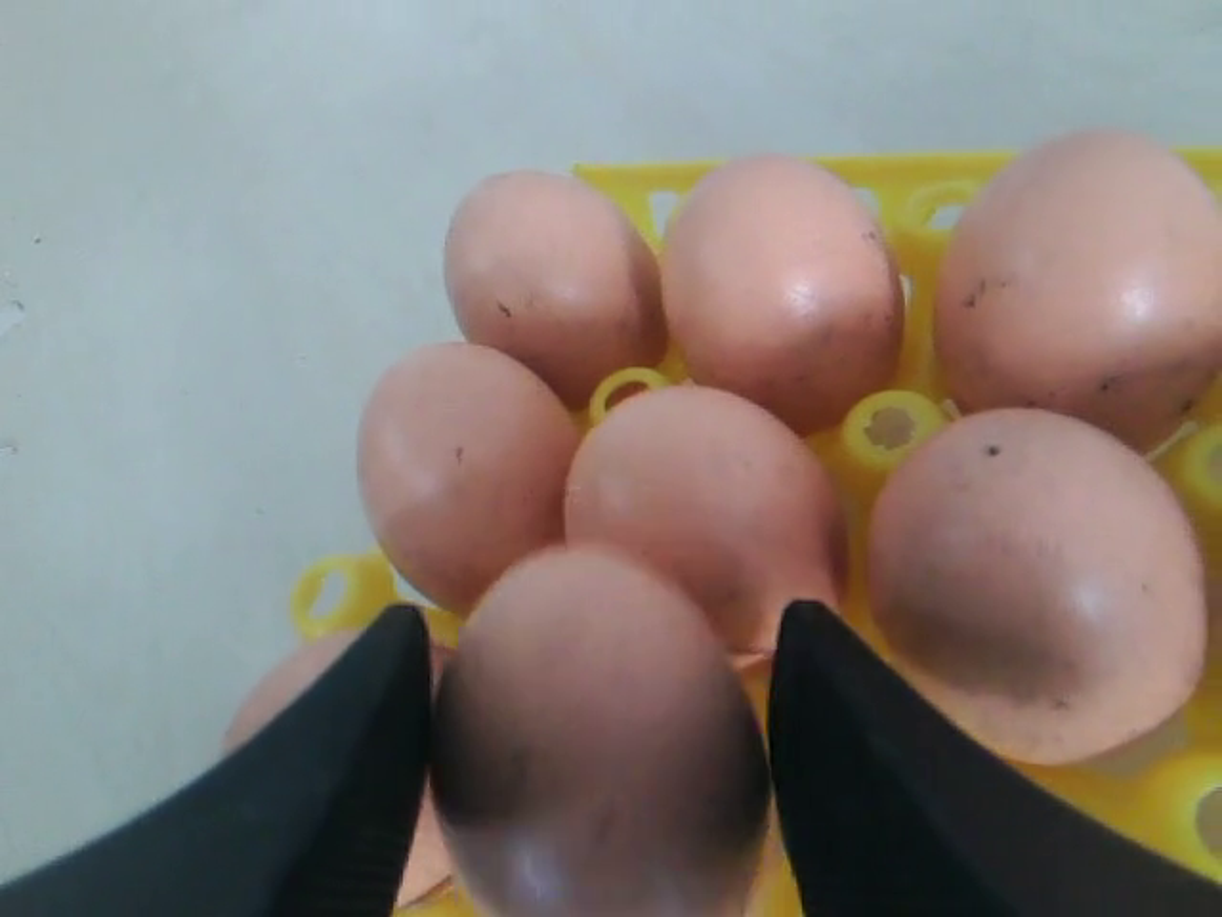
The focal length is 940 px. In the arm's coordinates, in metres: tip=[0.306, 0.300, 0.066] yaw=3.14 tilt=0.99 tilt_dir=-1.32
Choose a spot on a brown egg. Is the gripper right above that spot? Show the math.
Brown egg: at (602, 736)
Going straight down, the gripper lands at: (603, 670)
Error right in the image ≈ 0.006 m
Error up in the image ≈ -0.013 m
Image right, in the arm's axes = (cos(yaw), sin(yaw)) = (cos(3.14), sin(3.14)) = (-1.000, 0.002)
Image up, in the arm's axes = (-sin(yaw), cos(yaw)) = (-0.002, -1.000)
Move = error right × image right + error up × image up = 0.006 × (-1.000, 0.002) + (-0.013) × (-0.002, -1.000) = (-0.006, 0.013) m
New position = tip + move = (0.306, 0.300) + (-0.006, 0.013) = (0.300, 0.313) m
Distance to move = √((-0.006)² + 0.013²) = 0.014 m
Lined up (within 0.02 m)? 0.014 < 0.02, so yes
